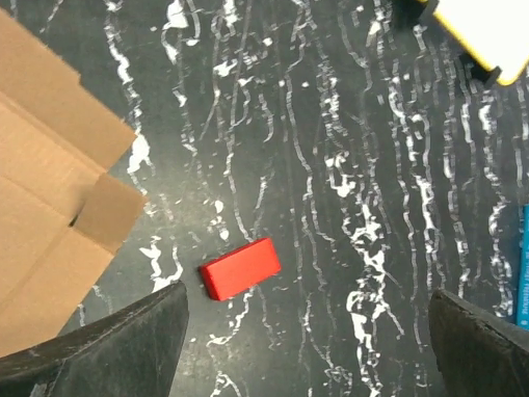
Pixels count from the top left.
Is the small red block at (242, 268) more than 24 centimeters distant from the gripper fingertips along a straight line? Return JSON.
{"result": false}
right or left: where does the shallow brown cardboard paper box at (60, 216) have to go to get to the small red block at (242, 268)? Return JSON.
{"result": "right"}
